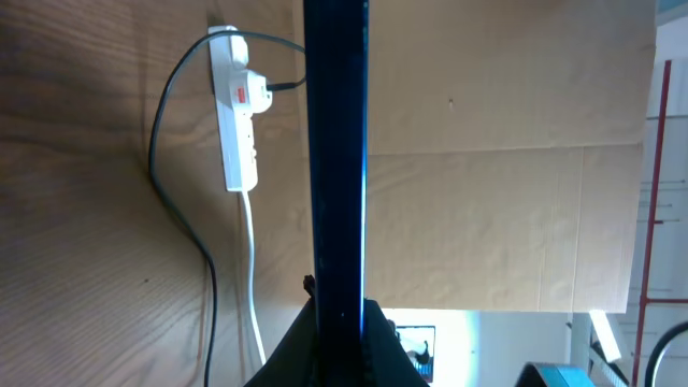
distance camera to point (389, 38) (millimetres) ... 820
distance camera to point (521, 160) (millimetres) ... 829
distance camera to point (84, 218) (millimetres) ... 242
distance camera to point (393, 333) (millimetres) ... 72
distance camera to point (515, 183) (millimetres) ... 842
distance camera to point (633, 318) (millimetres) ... 3257
